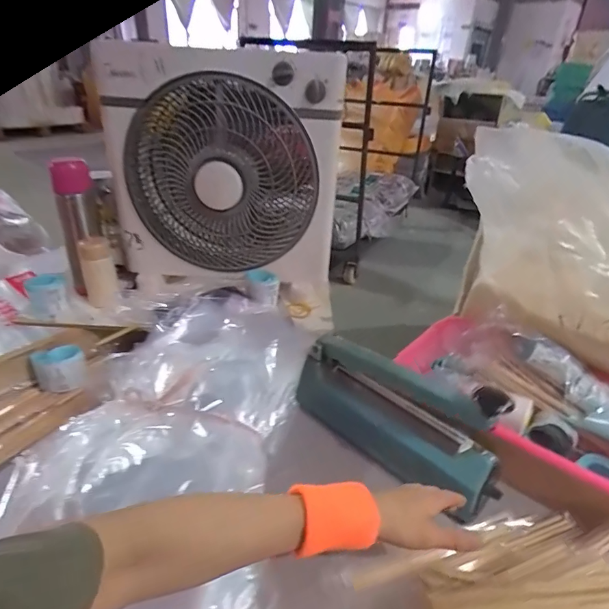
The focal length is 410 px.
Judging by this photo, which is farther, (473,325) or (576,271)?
(473,325)

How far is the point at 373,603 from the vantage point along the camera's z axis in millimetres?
429

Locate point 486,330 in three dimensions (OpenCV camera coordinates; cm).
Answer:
(33.1, 4.8, 75.5)

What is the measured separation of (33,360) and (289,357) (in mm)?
395

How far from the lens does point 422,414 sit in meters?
0.546

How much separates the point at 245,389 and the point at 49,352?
12.76 inches

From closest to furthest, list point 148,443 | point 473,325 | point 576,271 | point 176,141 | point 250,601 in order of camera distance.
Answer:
point 250,601
point 148,443
point 576,271
point 176,141
point 473,325

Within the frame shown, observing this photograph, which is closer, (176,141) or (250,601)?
(250,601)

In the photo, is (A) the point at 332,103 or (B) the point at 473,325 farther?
(B) the point at 473,325

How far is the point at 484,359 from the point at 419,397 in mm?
242

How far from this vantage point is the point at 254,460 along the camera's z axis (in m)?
0.499

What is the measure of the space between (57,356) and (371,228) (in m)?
1.743

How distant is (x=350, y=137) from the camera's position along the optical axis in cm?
221.7

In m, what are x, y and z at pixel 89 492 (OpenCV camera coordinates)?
(-0.223, 0.195, 0.430)

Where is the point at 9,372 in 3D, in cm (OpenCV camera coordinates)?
(-46.3, 10.7, 65.1)

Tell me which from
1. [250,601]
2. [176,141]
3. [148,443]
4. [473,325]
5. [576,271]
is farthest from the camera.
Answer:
[473,325]

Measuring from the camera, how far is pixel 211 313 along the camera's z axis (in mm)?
706

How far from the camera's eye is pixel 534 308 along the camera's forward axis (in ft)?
2.188

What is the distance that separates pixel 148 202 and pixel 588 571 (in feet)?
2.642

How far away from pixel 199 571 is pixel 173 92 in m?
0.670

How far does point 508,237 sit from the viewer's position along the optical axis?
69.4 cm

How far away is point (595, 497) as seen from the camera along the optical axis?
49.7cm

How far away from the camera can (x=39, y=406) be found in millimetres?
625
